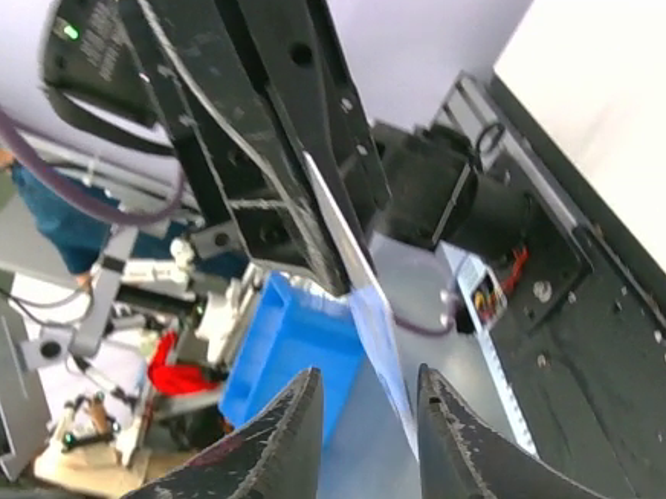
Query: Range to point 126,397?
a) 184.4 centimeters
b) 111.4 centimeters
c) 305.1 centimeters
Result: c
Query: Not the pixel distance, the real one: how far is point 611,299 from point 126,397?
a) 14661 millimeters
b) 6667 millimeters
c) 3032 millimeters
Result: c
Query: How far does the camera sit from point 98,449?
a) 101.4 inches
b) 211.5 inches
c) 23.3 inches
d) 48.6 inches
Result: a
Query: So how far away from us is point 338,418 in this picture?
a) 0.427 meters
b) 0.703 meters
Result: b
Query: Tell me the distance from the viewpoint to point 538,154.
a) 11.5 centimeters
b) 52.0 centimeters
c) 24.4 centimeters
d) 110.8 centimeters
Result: b
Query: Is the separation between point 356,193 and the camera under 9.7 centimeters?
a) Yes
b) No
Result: b
